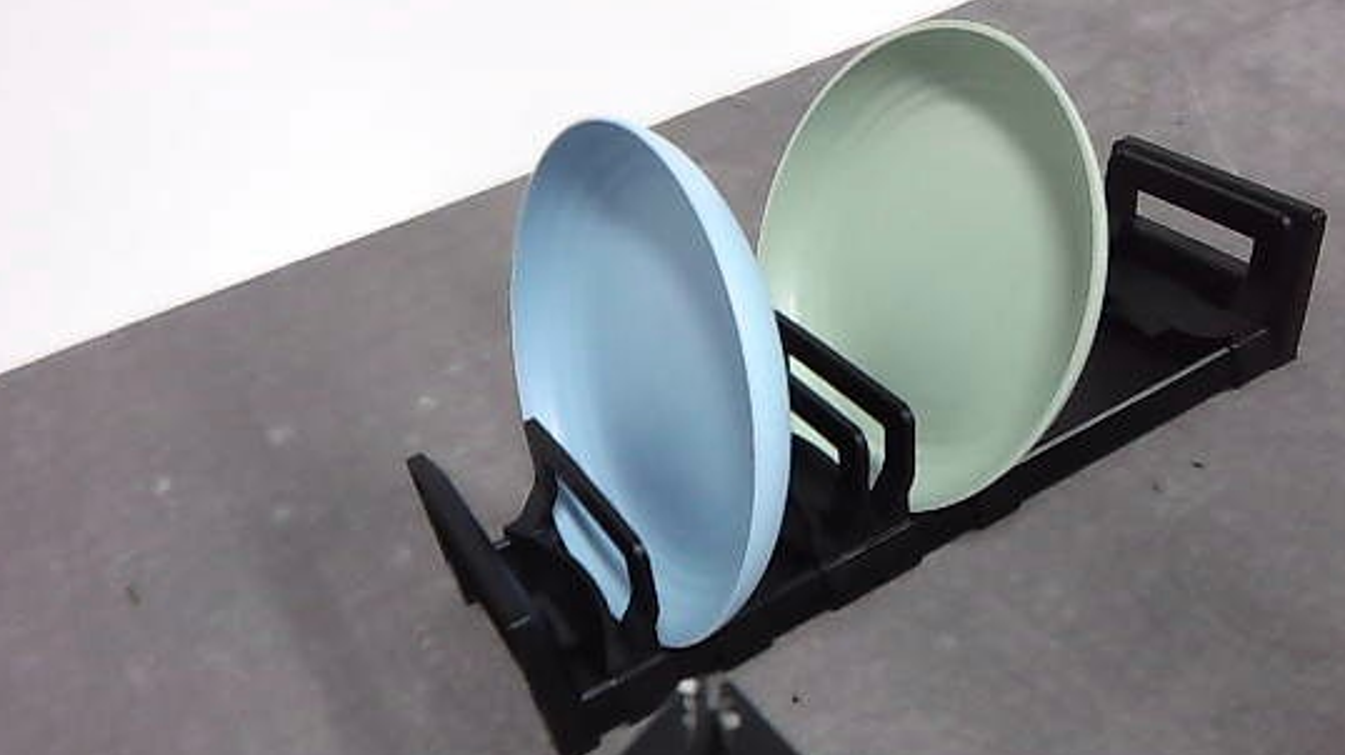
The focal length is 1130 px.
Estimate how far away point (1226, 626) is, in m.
0.432
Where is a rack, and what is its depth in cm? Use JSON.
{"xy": [1198, 321], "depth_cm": 53.7}
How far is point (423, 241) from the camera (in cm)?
76.2
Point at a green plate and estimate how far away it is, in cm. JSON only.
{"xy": [931, 241], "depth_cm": 48.7}
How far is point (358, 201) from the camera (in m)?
0.781
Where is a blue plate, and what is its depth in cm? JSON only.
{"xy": [648, 358], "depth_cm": 44.7}
